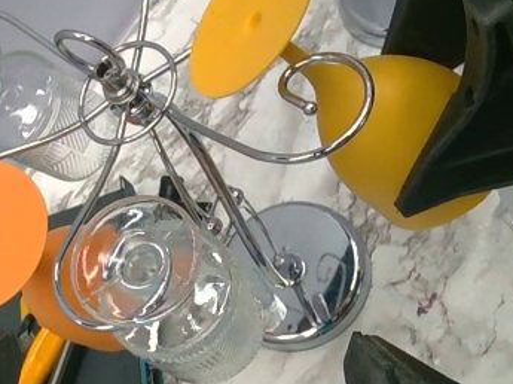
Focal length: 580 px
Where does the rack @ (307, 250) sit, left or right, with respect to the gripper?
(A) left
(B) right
B
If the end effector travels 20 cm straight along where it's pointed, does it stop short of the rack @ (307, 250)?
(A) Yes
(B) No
A
